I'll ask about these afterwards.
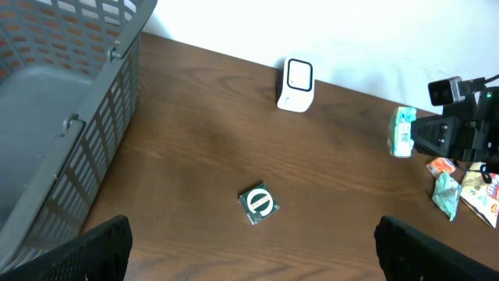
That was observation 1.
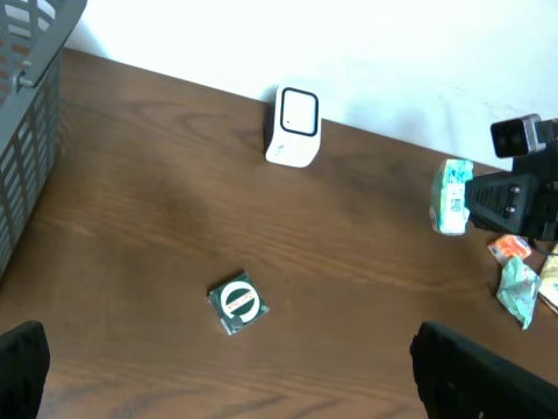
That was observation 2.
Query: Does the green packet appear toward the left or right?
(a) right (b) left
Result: a
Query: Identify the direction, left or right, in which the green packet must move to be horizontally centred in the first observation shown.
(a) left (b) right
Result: a
